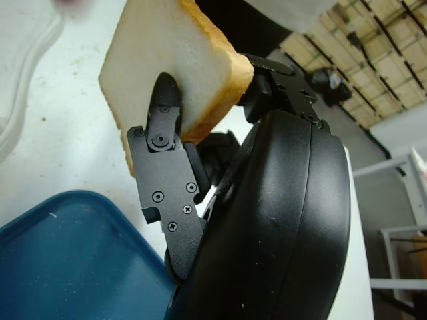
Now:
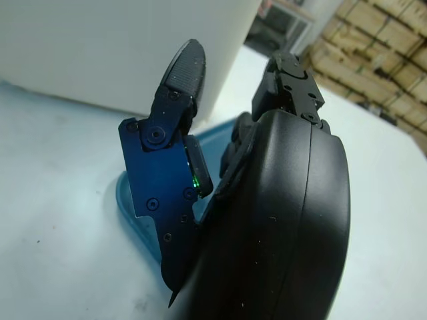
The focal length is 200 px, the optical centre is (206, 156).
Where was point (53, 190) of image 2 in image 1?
out of view
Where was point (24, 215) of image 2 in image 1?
out of view
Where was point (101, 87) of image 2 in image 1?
out of view
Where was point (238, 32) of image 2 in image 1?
out of view
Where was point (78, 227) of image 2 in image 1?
out of view
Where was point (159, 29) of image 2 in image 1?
out of view
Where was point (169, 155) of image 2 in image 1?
moved
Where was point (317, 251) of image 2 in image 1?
on the gripper
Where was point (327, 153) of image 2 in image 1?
on the gripper
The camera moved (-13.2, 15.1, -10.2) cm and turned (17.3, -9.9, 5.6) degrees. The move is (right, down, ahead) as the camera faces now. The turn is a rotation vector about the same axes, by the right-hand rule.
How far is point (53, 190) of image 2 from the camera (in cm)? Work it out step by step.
Same point in image 1: out of view, so can't triangulate
Depth ≈ 16.4 cm
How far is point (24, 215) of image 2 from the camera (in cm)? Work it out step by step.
Same point in image 1: out of view, so can't triangulate
Depth ≈ 14.8 cm
